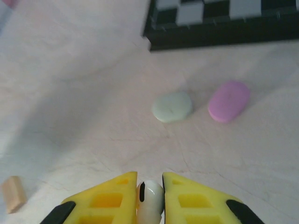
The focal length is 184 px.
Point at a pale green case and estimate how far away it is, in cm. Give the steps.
Location: (171, 107)
Edge pixels: (151, 112), (192, 103)
Apparent span = √((192 - 151)² + (112 - 103)²) = 42 px
Actual span ≈ 6.0 cm
Depth = focal length · actual span / apparent span = 184 · 6.0 / 42 = 26.3 cm
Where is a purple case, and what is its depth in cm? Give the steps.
Location: (228, 101)
Edge pixels: (215, 119), (242, 83)
Apparent span = √((242 - 215)² + (119 - 83)²) = 45 px
Actual span ≈ 6.1 cm
Depth = focal length · actual span / apparent span = 184 · 6.1 / 45 = 24.9 cm
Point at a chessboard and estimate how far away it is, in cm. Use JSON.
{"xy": [224, 26], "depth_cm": 26.7}
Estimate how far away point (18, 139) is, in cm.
39.0
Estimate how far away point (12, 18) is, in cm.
58.9
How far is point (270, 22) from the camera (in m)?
0.25
